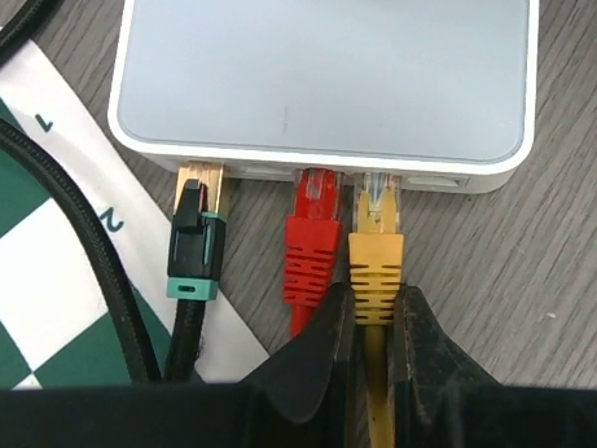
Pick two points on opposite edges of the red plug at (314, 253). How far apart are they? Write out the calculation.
Physical size ≈ 1.2 cm
Edge pixels: (286, 252), (335, 254)
Size in pixels = √((335 - 286)² + (254 - 252)²) = 49 px
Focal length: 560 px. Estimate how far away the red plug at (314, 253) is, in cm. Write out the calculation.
Distance = focal length · physical size / size in pixels = 560 · 1.2 / 49 = 13.7 cm
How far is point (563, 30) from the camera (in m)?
0.158
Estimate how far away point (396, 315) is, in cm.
12.1
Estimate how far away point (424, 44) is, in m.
0.133
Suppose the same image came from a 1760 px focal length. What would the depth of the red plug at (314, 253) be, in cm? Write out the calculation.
Distance = focal length · physical size / size in pixels = 1760 · 1.2 / 49 = 43.1 cm
